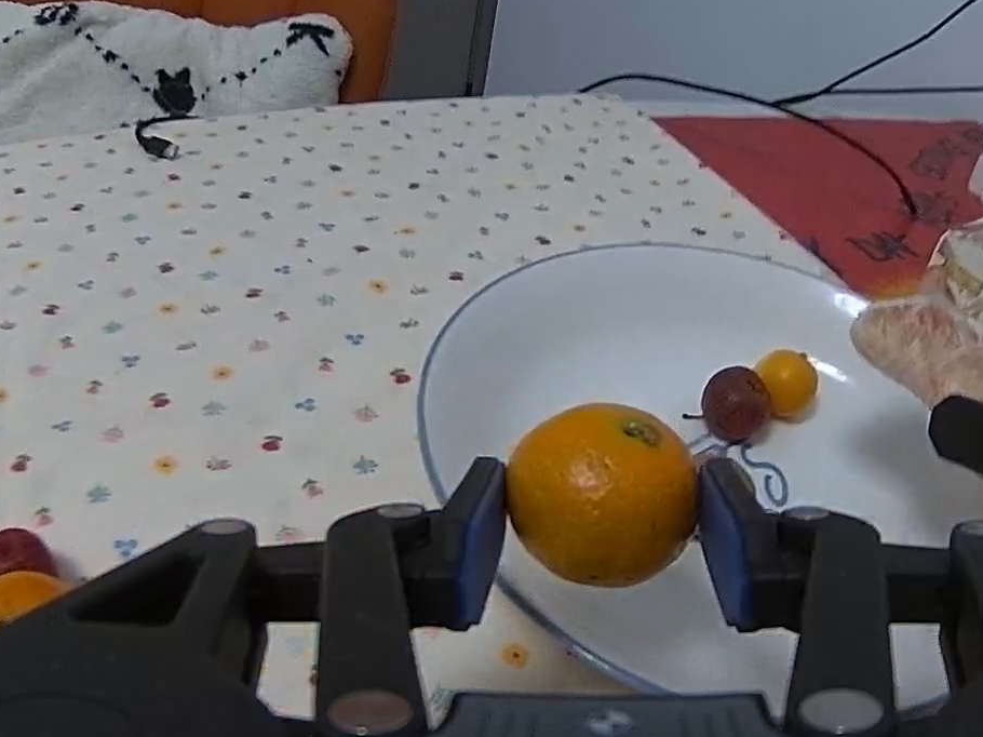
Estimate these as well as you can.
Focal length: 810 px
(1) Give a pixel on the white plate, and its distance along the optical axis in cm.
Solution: (506, 321), 26.9 cm
